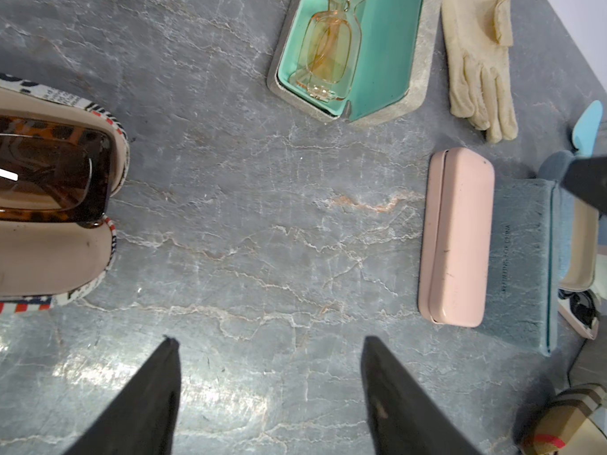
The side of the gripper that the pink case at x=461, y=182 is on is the right.
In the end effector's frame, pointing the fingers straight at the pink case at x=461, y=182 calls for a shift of 7.6 inches right and 1.7 inches down.
